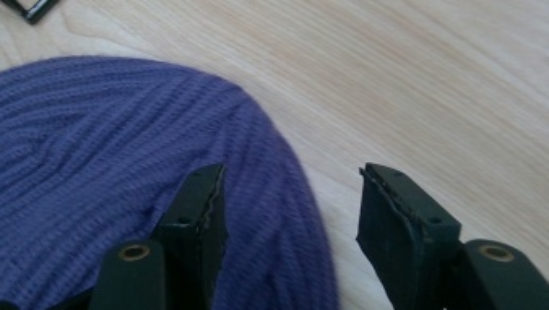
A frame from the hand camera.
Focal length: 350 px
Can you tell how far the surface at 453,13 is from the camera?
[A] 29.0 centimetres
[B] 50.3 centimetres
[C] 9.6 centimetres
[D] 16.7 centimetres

D

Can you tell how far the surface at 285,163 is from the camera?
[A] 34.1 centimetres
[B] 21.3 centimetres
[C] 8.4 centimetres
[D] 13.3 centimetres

D

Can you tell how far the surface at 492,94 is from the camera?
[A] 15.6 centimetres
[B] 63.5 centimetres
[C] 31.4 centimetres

A

